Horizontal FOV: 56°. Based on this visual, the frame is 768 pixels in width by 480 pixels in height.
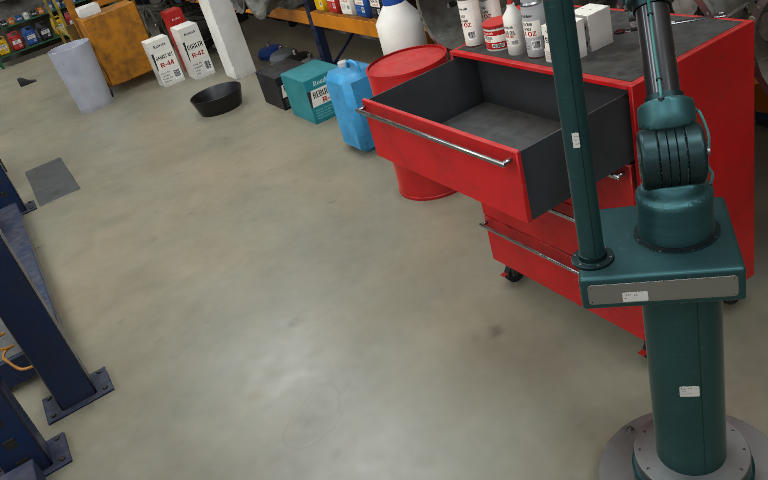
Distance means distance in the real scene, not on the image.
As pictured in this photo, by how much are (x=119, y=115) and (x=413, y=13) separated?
387.4cm

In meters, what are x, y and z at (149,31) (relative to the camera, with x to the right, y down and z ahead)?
(-2.951, -2.624, 9.088)

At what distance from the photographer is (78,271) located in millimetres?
4068

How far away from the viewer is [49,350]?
111.89 inches

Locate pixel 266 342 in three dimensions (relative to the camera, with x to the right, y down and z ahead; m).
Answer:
(-0.490, 0.428, 3.014)

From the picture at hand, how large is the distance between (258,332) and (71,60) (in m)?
4.848

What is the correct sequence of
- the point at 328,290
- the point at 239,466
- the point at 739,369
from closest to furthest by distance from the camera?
the point at 739,369 < the point at 239,466 < the point at 328,290

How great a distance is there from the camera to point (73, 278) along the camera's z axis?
4.008m

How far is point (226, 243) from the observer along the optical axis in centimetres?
388.5

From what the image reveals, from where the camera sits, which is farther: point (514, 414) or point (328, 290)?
point (328, 290)

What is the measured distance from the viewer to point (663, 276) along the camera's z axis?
57.19 inches

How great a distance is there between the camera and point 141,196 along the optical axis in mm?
4795

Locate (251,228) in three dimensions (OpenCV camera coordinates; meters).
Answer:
(-0.727, -0.063, 3.961)

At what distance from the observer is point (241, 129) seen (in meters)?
5.429

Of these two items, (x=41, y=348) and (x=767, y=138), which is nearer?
(x=41, y=348)

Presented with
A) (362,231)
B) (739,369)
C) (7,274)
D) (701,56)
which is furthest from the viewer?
(362,231)

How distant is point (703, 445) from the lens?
68.82 inches

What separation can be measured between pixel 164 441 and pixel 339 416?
67.4 centimetres

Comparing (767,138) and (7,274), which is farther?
(767,138)

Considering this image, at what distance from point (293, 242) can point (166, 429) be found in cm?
126.2

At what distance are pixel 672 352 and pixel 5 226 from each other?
14.272 feet

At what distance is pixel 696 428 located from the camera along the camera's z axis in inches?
67.71

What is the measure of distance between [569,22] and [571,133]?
0.696 feet
